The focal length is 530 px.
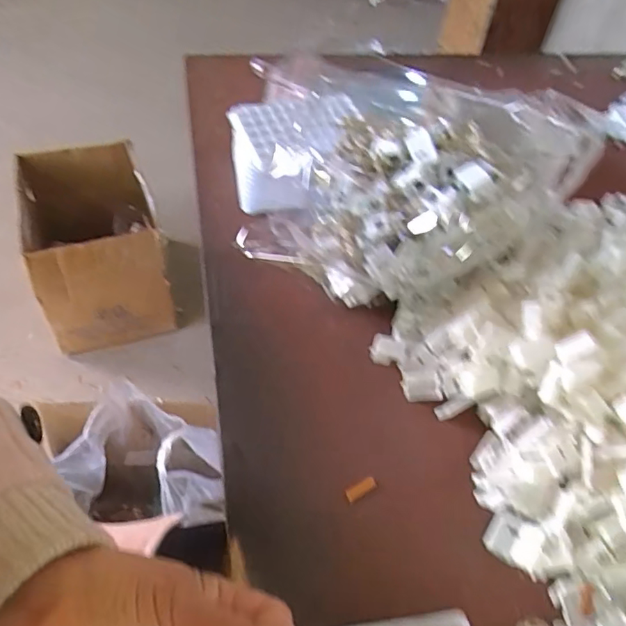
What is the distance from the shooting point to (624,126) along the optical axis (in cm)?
68.1

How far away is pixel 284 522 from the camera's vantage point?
13.47 inches

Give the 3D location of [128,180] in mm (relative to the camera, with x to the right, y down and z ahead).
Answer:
(-451, -323, 1305)

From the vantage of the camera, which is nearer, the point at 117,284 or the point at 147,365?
the point at 117,284

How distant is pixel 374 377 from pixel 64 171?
1.190 meters

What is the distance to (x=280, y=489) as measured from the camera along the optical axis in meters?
0.356

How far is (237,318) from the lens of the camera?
451 millimetres

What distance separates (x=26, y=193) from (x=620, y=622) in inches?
55.90

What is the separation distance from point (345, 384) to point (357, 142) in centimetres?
21.0

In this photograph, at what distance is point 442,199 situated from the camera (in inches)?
15.19

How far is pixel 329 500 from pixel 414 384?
0.110m

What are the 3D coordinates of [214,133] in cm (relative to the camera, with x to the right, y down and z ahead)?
(-11.4, -20.8, 61.9)

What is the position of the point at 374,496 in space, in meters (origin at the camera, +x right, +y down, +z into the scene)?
(0.041, 0.122, 0.355)

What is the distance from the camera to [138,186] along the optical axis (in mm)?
1308

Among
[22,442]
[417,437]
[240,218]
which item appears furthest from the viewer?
[240,218]

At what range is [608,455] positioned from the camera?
0.353m

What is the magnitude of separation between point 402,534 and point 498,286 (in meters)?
0.203

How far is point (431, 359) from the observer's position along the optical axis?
41.6 centimetres

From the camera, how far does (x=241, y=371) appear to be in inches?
16.31

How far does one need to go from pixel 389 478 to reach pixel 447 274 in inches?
6.24

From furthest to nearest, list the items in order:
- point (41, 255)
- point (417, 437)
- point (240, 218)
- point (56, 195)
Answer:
point (56, 195), point (41, 255), point (240, 218), point (417, 437)

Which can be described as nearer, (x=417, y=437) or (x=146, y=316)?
(x=417, y=437)

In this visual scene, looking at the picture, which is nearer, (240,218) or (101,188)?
(240,218)
